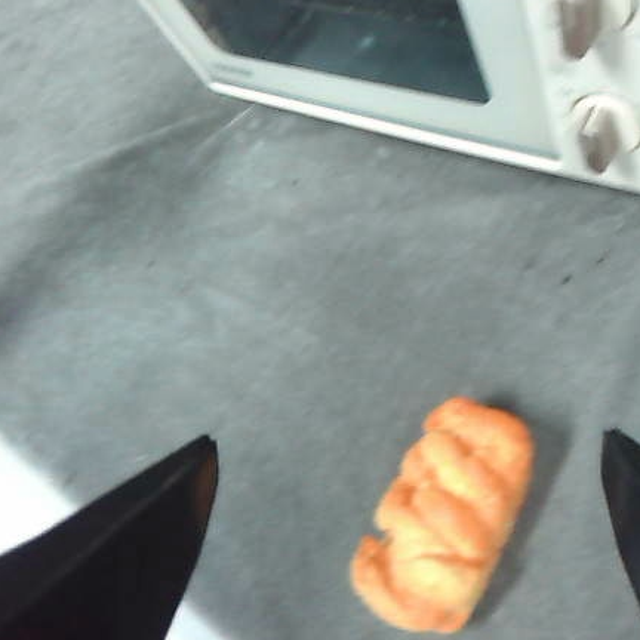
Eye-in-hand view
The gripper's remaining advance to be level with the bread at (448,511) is 14 cm.
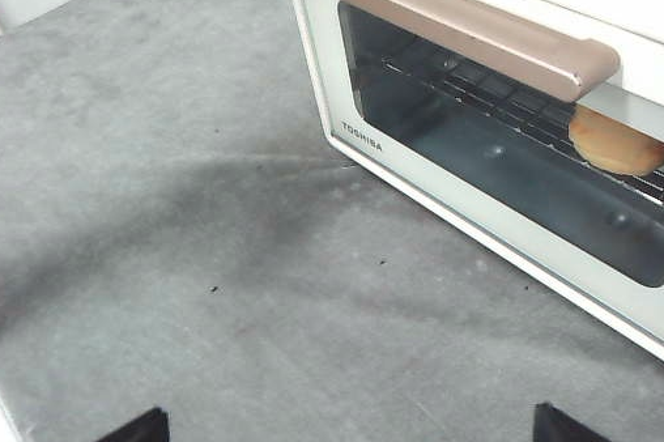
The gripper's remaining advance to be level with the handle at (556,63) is 13 cm.
